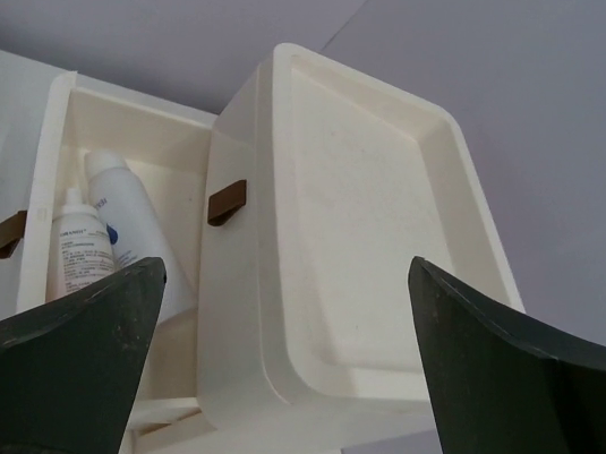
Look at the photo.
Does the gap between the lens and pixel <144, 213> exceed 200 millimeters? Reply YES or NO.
YES.
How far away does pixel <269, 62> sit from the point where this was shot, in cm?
33.0
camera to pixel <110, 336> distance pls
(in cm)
11.1
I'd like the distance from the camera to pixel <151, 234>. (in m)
0.333
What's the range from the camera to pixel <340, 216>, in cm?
29.3
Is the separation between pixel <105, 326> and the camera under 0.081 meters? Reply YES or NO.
NO.
